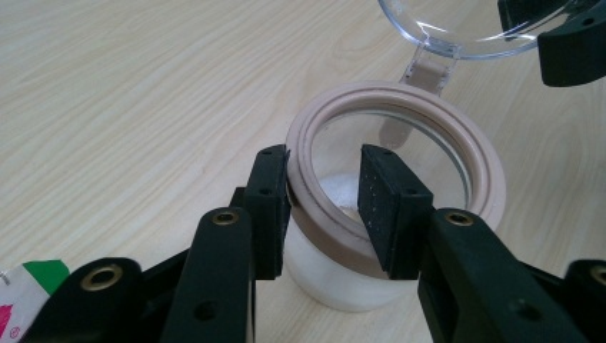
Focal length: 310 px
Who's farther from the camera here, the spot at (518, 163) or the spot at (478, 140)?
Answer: spot at (518, 163)
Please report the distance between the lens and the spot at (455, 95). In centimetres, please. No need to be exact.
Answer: 27
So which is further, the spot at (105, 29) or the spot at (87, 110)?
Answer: spot at (105, 29)
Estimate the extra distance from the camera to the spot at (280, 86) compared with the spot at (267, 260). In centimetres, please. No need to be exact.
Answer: 18
